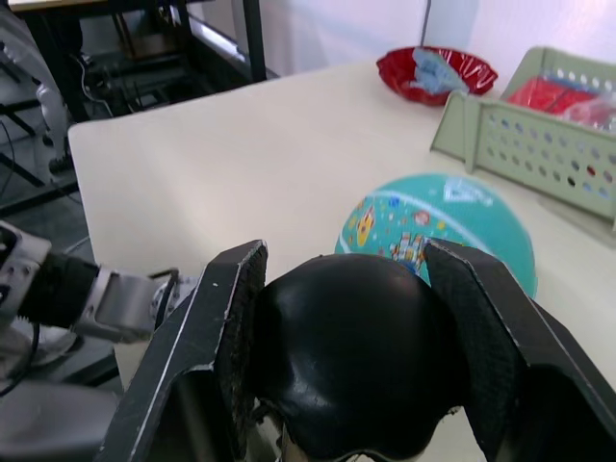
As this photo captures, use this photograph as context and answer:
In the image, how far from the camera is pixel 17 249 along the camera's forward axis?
28.4 cm

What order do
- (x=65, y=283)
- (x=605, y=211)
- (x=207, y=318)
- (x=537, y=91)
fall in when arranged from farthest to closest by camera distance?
(x=537, y=91)
(x=605, y=211)
(x=65, y=283)
(x=207, y=318)

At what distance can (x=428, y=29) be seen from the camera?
0.955 meters

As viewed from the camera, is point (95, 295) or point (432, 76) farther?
point (432, 76)

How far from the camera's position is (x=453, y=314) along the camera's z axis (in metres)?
0.078

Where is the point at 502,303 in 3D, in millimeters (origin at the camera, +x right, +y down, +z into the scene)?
(33, 12, 63)

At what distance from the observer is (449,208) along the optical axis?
0.955ft

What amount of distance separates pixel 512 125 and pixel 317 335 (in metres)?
0.533

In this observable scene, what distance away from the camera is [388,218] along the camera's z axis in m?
0.305

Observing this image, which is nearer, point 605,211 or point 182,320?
point 182,320

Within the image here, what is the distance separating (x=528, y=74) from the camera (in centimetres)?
65.2

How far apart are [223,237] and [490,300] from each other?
0.449 meters

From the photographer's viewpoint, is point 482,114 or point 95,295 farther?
point 482,114

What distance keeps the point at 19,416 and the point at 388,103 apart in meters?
0.732

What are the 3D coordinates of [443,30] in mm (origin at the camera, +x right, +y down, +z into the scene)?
(337, -490, 918)

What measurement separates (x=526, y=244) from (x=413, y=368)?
0.895ft

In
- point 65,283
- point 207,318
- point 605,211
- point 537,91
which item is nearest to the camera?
point 207,318

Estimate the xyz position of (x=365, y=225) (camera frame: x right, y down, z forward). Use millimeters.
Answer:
(49, -3, 317)

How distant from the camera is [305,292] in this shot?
0.262 ft

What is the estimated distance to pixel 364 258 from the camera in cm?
9.0

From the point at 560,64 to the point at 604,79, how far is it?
0.071 meters

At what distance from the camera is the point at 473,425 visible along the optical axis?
7.0 centimetres
